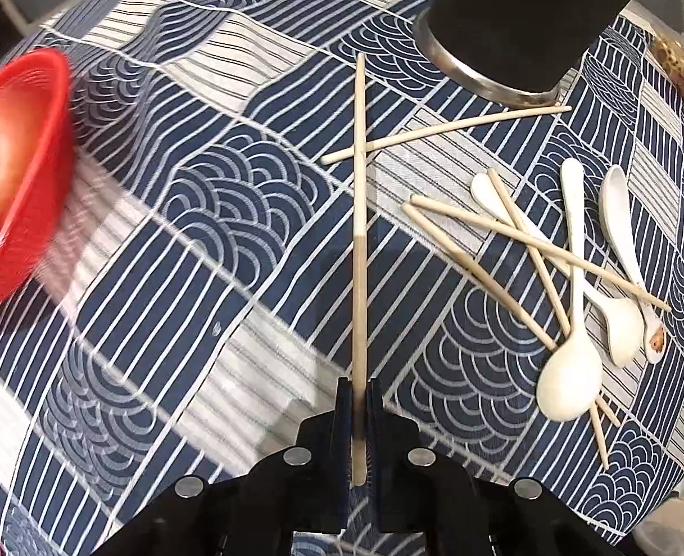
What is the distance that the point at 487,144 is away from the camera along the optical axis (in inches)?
6.87

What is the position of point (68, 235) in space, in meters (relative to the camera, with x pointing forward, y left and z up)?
(0.142, 0.146, 0.026)

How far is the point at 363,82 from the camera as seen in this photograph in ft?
0.575

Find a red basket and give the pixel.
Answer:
(40,210)

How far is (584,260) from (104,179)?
264mm

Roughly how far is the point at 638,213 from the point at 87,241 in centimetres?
34.8

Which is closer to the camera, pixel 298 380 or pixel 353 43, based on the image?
pixel 298 380

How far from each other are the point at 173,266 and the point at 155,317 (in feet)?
0.081

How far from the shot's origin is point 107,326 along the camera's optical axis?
0.137m

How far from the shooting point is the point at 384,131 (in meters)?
0.170

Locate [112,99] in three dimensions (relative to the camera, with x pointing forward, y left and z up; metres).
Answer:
(0.160, 0.142, 0.113)

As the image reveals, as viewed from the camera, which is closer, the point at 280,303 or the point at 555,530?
the point at 555,530

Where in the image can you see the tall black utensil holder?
(531, 12)

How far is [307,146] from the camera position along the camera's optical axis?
16.3 cm

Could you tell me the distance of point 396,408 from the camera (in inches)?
5.63

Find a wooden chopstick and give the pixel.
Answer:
[358, 231]

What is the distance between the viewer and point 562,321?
15.3cm

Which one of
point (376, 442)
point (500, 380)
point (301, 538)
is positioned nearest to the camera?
point (376, 442)

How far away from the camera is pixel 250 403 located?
0.450ft

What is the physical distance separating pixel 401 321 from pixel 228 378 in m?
0.079
